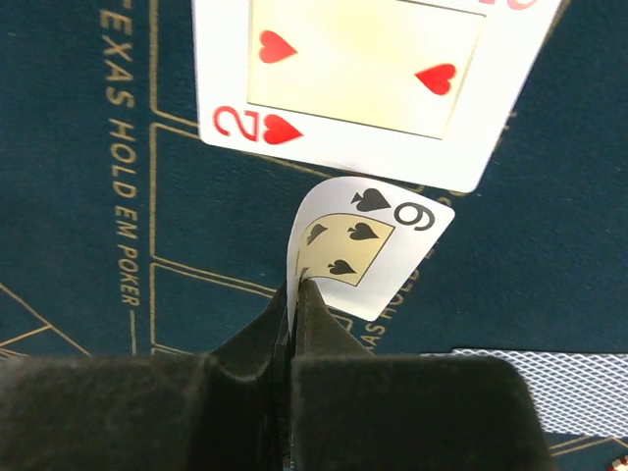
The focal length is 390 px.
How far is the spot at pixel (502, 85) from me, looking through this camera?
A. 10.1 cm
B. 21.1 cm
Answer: A
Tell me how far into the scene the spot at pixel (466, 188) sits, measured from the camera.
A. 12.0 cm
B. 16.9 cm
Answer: A
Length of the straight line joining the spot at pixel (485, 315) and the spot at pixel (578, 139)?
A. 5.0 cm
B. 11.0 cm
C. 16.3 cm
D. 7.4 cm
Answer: D
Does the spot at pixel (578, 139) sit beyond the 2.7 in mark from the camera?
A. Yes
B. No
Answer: A
